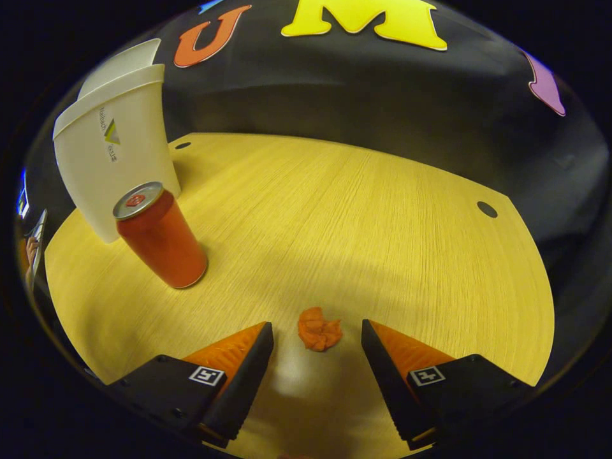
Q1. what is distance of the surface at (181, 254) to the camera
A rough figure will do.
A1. roughly 0.16 m

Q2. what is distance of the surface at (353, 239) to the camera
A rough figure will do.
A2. roughly 0.24 m

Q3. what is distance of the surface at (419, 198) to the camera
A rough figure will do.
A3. roughly 0.30 m

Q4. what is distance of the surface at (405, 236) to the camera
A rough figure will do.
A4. roughly 0.24 m

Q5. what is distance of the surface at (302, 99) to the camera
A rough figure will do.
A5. roughly 0.39 m

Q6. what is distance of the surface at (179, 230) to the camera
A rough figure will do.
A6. roughly 0.15 m

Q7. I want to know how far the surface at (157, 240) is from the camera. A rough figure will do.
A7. roughly 0.13 m

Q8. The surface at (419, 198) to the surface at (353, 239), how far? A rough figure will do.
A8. roughly 0.17 m

